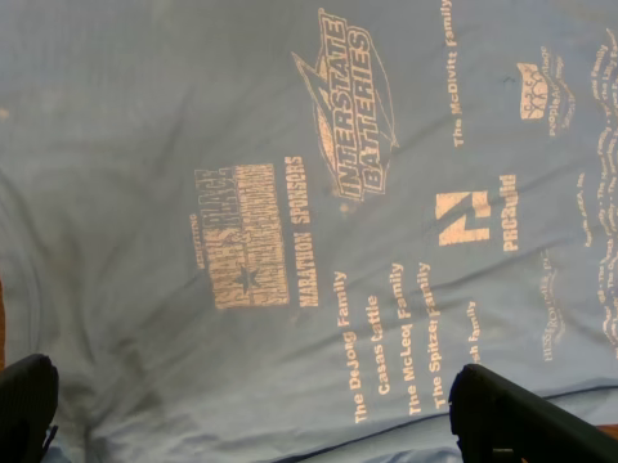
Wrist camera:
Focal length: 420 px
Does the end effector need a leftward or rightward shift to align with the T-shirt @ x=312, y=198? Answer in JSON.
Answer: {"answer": "right"}
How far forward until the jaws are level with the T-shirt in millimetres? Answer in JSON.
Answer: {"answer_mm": 174}
